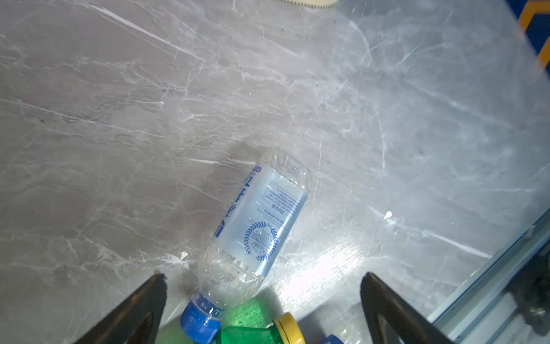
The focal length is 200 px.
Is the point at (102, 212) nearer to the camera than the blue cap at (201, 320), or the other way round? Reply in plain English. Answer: That would be the blue cap at (201, 320).
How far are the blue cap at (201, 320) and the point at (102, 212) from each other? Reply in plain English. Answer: Somewhere around 13.2 centimeters.
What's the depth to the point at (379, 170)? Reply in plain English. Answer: 27.8 centimeters from the camera.
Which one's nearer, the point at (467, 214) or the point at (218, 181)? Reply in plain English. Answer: The point at (218, 181) is closer to the camera.
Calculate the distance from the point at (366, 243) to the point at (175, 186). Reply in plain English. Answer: Approximately 23.1 centimeters.
